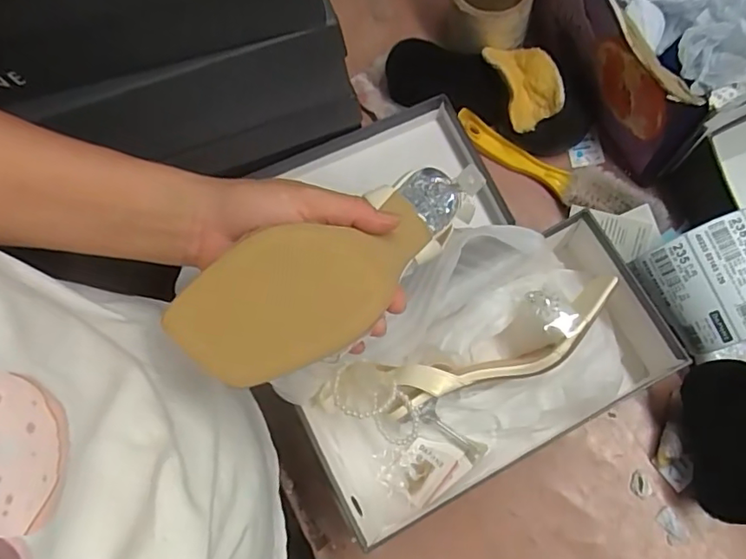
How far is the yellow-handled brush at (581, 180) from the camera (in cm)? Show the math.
Edge pixels: (467, 136), (672, 224)
Physical size across the line of sight ≈ 22.7 cm
Apparent size = √((672 − 467)² + (224 − 136)²) = 223 px
Focal length ≈ 570 px
Distance = focal length × physical size ÷ apparent size = 570 × 22.7 ÷ 223 = 58.0 cm
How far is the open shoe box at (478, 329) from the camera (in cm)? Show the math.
Edge pixels: (334, 142), (518, 461)
Physical size across the line of sight ≈ 31.2 cm
Apparent size = √((518 − 334)² + (461 − 142)²) = 368 px
Distance = focal length × physical size ÷ apparent size = 570 × 31.2 ÷ 368 = 48.3 cm
